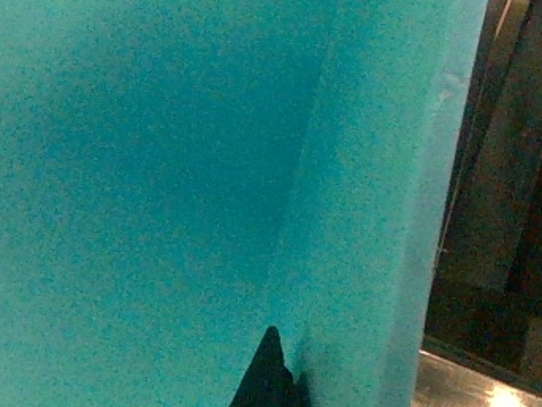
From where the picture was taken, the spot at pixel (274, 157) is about 0.171 metres away.
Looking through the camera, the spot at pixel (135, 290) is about 0.161 metres away.
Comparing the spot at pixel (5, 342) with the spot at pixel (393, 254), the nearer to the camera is the spot at pixel (393, 254).
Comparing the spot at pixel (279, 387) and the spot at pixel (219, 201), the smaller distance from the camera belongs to the spot at pixel (279, 387).
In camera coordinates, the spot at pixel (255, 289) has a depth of 0.163 metres.
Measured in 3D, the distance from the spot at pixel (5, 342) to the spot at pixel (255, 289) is 0.063 metres.
